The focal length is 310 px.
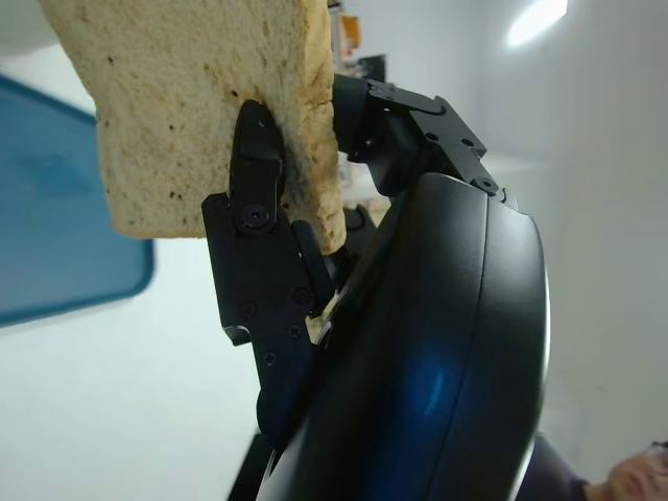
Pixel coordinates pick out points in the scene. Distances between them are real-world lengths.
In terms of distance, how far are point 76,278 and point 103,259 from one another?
31 mm

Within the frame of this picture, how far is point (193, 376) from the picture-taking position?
1.398ft

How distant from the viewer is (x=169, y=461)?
37.1cm

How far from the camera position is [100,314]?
290 mm

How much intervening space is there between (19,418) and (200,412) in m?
0.253

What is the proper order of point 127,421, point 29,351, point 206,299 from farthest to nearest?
point 206,299 > point 127,421 > point 29,351

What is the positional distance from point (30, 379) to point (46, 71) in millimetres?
239

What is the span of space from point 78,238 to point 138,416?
195 millimetres

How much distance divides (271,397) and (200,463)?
47.9 cm

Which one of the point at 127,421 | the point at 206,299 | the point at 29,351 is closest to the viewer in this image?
the point at 29,351

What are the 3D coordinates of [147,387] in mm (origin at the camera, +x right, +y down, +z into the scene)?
(-195, 155, 343)

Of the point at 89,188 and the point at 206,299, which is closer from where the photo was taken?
the point at 89,188

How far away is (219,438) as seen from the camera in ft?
1.587

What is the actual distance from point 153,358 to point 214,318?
0.436 ft

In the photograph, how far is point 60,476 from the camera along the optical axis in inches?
9.49

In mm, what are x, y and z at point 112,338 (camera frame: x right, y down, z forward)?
(-205, 89, 301)

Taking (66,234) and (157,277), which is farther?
(157,277)

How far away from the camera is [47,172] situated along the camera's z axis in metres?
0.247

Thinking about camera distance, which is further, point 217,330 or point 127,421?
point 217,330

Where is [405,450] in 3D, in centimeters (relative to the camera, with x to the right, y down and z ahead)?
(1.3, 3.2, 4.9)

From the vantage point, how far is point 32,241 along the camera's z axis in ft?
0.767

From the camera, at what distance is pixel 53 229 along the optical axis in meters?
0.250

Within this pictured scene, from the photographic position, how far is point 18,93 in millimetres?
224
